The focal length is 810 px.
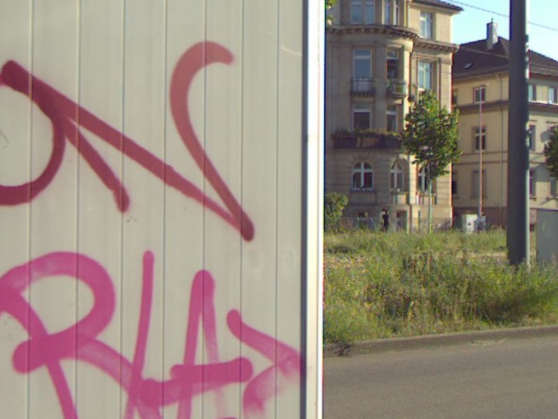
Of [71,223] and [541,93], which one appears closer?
[71,223]

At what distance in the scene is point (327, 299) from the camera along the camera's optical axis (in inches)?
395

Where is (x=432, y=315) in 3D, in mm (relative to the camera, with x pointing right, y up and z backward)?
(1760, -1185, -9964)

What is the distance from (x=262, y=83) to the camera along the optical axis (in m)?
1.84

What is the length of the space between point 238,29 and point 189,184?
361 millimetres

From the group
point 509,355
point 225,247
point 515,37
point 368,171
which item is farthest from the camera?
point 368,171

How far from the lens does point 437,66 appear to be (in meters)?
63.4

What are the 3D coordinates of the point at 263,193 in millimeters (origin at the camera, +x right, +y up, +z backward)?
(-39, 36, -1829)

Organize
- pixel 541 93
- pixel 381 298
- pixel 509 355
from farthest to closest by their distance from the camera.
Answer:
pixel 541 93, pixel 381 298, pixel 509 355

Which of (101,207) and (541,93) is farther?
(541,93)

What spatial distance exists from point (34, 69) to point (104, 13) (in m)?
0.17

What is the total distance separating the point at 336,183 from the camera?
56324 mm

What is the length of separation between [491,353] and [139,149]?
7493mm

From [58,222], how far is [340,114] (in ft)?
183

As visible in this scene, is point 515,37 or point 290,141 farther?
point 515,37

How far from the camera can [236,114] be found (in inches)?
70.4

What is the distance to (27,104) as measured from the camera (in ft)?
4.91

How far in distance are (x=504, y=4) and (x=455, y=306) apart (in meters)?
6.04

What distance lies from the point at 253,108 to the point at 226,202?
227 millimetres

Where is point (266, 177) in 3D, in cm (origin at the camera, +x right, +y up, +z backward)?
(-3, 7, -185)

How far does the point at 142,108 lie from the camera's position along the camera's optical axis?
157 cm

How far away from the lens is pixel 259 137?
1.83 m

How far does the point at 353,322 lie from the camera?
29.2 ft
